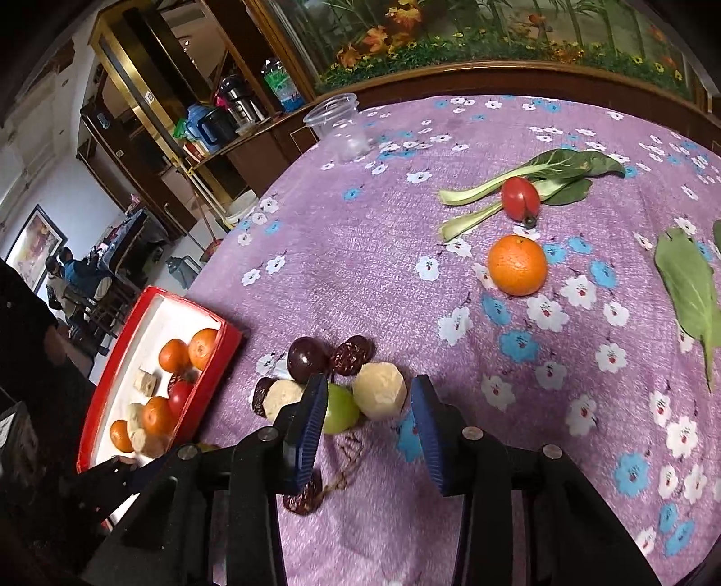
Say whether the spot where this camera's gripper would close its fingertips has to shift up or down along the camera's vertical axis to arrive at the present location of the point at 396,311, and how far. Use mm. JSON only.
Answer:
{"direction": "up", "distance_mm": 36}

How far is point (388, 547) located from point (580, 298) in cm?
17.1

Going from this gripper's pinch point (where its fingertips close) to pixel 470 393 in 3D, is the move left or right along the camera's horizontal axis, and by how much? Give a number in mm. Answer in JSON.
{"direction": "right", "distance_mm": 51}

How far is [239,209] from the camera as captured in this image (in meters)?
1.65

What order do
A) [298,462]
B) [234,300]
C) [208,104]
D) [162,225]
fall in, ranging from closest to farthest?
[298,462], [234,300], [208,104], [162,225]

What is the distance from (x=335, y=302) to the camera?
0.20 m

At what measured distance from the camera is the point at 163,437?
16.8 centimetres

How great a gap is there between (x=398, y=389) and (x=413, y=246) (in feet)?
0.37

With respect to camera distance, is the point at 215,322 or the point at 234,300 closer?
the point at 215,322

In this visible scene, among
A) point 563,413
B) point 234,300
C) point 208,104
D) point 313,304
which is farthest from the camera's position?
point 208,104

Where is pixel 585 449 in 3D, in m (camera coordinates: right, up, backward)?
(0.104, -0.067, -0.089)

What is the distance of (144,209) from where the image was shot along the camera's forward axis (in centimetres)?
253.1

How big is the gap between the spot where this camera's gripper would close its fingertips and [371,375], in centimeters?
1.0

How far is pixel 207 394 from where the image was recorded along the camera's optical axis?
18.2cm

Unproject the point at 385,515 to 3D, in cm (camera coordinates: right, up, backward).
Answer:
(0.8, -10.0, -10.9)

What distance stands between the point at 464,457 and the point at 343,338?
0.397 feet

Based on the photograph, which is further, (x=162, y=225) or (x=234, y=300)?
(x=162, y=225)

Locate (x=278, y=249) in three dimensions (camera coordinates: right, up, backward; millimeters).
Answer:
(-94, 63, -276)

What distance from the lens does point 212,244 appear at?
2.07m

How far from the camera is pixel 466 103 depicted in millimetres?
340

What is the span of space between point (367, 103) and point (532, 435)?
127.3cm

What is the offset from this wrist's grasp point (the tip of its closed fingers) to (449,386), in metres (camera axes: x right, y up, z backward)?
(0.042, -0.003, -0.007)

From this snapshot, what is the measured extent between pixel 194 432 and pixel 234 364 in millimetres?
67

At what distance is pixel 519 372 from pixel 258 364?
0.17 m

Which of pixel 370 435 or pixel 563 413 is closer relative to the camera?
pixel 563 413

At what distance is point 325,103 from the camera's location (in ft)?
1.00

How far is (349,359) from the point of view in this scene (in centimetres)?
15.6
